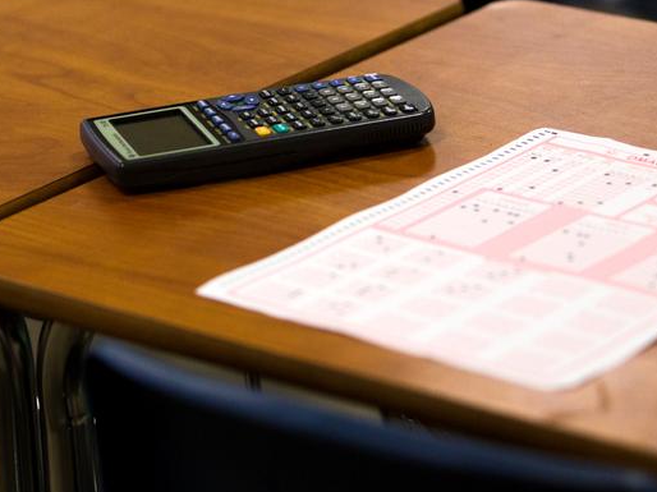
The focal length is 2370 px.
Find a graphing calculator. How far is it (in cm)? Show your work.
Position in the image: (256, 130)
Opposite edges: (90, 156), (430, 105)
Apparent size = √((430 - 90)² + (156 - 105)²) = 344 px
Actual size ≈ 18.3 cm
Distance from the camera = focal length × actual size / apparent size = 2370 × 18.3 / 344 = 126.1 cm
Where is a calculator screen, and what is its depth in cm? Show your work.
Position in the image: (160, 132)
Opposite edges: (111, 124), (216, 142)
Apparent size = √((216 - 111)² + (142 - 124)²) = 107 px
Actual size ≈ 5.7 cm
Distance from the camera = focal length × actual size / apparent size = 2370 × 5.7 / 107 = 126.3 cm
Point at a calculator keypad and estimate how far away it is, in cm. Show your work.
Position in the image: (303, 107)
Opposite edges: (201, 115), (413, 105)
Apparent size = √((413 - 201)² + (115 - 105)²) = 212 px
Actual size ≈ 11.5 cm
Distance from the camera = focal length × actual size / apparent size = 2370 × 11.5 / 212 = 128.6 cm
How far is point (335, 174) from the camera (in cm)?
124.5
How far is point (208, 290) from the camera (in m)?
1.12
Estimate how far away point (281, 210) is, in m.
1.20
